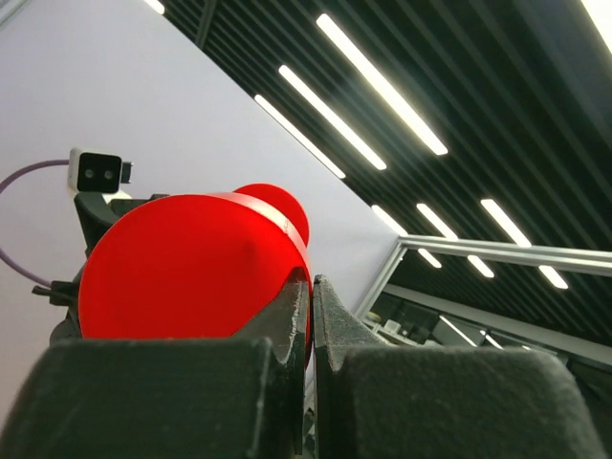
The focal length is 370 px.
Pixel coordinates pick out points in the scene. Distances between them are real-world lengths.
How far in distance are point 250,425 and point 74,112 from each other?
0.901 meters

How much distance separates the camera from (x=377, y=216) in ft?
3.524

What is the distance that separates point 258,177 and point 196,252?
79.4 centimetres

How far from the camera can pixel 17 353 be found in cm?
73.7

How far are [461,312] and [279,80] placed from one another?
371.4 centimetres

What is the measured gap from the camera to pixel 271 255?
14.3 centimetres

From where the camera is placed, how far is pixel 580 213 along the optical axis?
243.5cm

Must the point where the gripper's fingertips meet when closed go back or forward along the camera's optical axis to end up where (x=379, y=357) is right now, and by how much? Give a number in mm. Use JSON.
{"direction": "back", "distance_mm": 115}

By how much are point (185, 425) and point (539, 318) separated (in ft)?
16.473

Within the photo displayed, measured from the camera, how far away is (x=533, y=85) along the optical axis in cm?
191.2

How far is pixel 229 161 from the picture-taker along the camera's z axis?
88.4cm

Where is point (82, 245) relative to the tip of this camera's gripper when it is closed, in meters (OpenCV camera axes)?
(-0.478, 0.007, 0.623)

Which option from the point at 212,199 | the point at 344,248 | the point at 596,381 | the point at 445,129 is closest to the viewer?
the point at 212,199

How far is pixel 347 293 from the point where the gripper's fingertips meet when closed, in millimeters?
914

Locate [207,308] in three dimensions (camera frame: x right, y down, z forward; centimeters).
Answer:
(-4.0, 2.9, 14.4)

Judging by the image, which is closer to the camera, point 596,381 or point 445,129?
point 445,129

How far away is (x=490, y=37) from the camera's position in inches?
72.89

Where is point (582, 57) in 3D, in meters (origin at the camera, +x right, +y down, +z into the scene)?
(1.219, -0.788, 1.661)

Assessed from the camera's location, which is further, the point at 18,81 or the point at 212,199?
the point at 18,81

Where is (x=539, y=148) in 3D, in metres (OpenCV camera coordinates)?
(1.367, -0.505, 2.217)

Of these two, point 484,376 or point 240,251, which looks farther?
point 240,251

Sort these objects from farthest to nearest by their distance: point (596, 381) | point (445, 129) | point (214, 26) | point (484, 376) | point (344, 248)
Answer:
point (596, 381), point (214, 26), point (445, 129), point (344, 248), point (484, 376)

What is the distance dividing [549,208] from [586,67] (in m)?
1.149

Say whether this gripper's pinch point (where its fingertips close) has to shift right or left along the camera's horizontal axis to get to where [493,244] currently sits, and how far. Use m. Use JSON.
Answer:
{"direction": "right", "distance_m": 0.411}

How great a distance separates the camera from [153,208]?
0.444 ft

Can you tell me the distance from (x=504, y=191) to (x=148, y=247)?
3019mm

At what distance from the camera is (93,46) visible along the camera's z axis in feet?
2.485
